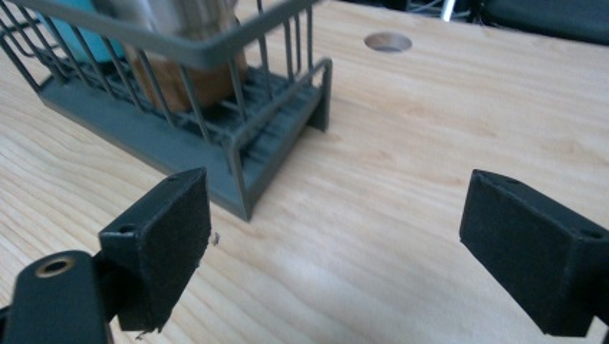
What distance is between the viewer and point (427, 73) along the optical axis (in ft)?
0.93

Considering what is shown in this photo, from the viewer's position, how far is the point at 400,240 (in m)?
0.17

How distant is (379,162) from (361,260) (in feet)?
0.24

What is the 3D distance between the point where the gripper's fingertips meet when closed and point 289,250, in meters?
0.07

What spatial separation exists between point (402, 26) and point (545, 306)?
35.5 centimetres

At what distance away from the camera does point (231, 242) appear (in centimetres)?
17.1

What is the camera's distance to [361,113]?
0.806 ft

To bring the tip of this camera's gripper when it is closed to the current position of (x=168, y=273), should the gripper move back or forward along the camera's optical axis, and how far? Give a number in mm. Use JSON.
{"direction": "back", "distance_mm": 42}

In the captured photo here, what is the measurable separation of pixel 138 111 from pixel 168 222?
0.606 feet

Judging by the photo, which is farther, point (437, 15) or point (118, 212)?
point (437, 15)

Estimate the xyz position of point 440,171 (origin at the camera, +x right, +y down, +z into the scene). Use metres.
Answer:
(0.088, 0.000, 0.202)

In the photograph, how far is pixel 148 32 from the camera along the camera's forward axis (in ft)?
0.39

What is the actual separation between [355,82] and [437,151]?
102 millimetres

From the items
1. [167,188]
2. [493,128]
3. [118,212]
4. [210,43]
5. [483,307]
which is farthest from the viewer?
[493,128]

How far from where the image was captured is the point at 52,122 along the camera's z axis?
0.826 feet

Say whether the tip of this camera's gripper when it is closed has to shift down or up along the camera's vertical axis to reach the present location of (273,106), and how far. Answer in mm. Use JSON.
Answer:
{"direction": "up", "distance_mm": 39}

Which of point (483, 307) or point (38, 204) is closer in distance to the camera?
point (483, 307)

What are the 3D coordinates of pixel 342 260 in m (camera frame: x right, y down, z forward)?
(0.020, 0.046, 0.162)

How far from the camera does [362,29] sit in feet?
1.16

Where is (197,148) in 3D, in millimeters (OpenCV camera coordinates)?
(-67, -15, 195)

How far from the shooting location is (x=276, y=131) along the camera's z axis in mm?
190

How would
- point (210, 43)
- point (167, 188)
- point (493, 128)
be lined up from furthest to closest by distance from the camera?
1. point (493, 128)
2. point (210, 43)
3. point (167, 188)

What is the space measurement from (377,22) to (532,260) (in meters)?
0.36

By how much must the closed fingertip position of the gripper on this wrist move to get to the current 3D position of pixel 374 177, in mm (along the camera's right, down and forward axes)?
(36, -3, 88)

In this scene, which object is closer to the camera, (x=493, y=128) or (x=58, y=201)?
(x=58, y=201)

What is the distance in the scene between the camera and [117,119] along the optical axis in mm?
222

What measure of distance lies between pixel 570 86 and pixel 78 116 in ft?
1.31
